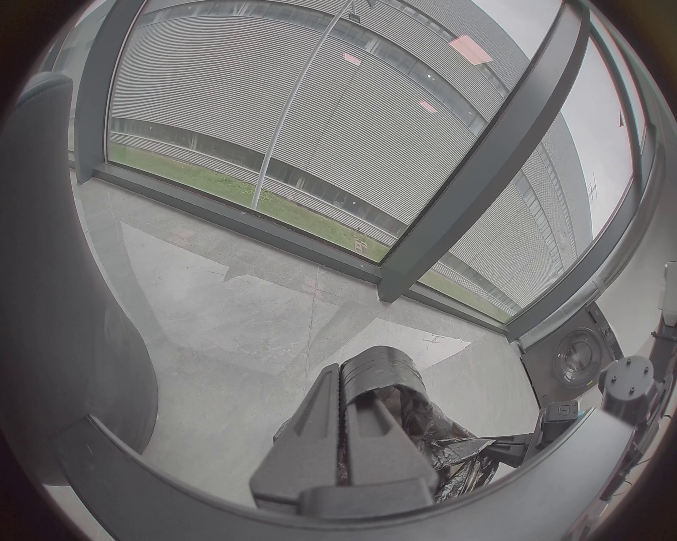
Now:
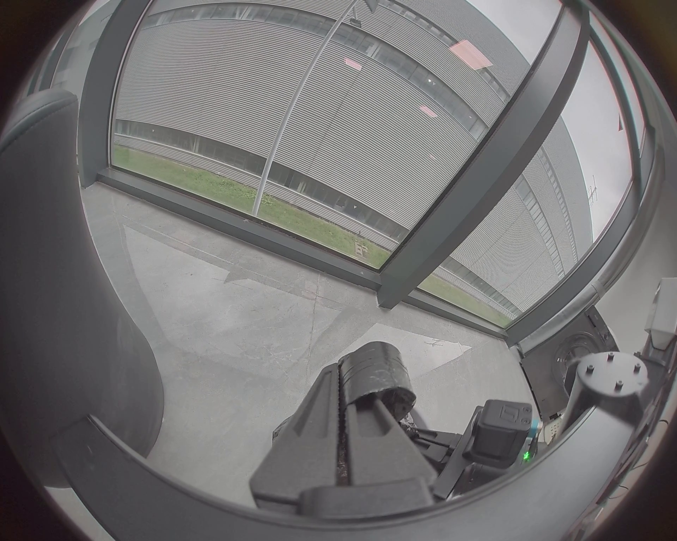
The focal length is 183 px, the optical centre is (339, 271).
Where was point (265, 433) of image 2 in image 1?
[263, 430]
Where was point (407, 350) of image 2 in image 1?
[408, 345]
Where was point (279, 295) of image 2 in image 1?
[277, 288]
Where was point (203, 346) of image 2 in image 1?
[199, 341]
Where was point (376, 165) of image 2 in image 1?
[376, 155]
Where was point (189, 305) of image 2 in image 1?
[184, 299]
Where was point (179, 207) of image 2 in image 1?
[175, 200]
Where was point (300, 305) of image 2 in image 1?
[299, 299]
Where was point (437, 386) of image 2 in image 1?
[439, 382]
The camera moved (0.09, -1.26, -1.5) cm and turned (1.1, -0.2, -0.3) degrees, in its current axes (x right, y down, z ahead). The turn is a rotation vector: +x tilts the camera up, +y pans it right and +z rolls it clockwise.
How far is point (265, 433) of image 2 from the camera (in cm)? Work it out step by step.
Same point in image 1: (263, 430)
Lens distortion: too large to triangulate
Depth: about 28.1 cm
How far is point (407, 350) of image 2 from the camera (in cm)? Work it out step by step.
Same point in image 1: (408, 345)
Lens distortion: small
Corrected for the turn = (408, 345) rotated by (-1.1, 0.2, 0.3) degrees = (409, 350)
Disparity in x = 409 - 407 = 2 px, too small to triangulate
Depth: about 62.2 cm
